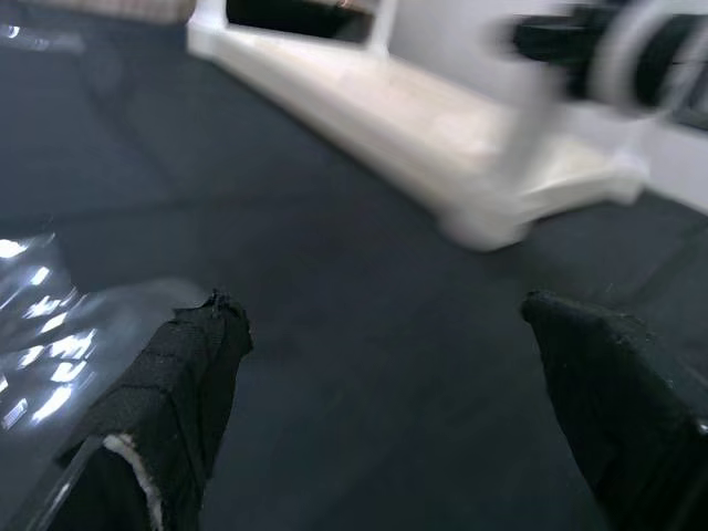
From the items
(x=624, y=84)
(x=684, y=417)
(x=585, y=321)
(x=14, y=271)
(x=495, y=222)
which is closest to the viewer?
(x=684, y=417)

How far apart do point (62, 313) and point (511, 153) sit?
0.842ft

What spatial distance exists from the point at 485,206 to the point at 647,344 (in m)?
0.23

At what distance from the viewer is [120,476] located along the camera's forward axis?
56 millimetres

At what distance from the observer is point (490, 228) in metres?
0.29

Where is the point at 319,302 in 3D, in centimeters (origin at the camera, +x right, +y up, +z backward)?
(-1.7, -1.7, -20.0)

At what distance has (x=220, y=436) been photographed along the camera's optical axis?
0.08 metres

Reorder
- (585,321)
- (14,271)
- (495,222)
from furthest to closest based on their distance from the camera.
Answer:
(495,222) → (14,271) → (585,321)

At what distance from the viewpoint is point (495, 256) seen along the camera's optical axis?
27.1 centimetres

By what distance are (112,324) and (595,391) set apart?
15.2cm

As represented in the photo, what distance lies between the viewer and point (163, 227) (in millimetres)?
213

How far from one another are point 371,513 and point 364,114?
1.016 feet

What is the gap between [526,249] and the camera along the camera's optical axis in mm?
287

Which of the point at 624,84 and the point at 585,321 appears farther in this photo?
the point at 624,84

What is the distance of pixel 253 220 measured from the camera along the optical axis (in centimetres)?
23.9

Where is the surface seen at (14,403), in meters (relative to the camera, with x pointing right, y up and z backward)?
(-0.098, -0.040, -0.128)

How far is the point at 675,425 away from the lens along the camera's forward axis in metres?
0.06

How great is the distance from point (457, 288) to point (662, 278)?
179 millimetres

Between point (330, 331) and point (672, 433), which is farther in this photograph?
point (330, 331)

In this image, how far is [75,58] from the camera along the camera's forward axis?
1.174 ft

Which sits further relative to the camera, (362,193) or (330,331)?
(362,193)

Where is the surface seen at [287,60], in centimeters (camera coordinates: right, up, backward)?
(-6.9, 20.0, -43.9)

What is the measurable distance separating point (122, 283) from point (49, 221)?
0.05 meters
